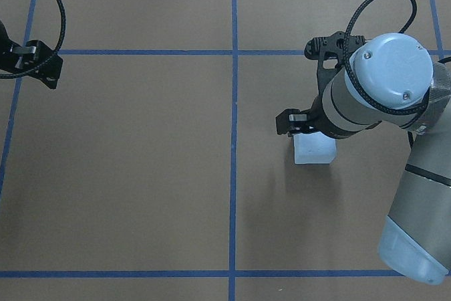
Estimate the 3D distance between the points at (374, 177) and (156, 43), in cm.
47.7
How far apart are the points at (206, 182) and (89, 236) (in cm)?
21.1
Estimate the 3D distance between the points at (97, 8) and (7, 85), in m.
0.224
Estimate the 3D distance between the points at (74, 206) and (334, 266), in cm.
44.6
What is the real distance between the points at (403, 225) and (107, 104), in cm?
57.1
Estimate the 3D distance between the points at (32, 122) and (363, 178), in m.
0.601
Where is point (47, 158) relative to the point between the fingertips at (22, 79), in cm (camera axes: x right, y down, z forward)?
-3.6, 12.8, 16.6
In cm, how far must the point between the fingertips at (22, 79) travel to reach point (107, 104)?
21.5
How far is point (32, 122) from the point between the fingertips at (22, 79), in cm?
21.5
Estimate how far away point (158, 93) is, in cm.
86.5
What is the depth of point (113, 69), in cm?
88.6
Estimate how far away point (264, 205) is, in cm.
79.7
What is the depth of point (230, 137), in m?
0.836
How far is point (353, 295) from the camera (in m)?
0.750
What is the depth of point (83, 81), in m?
0.874
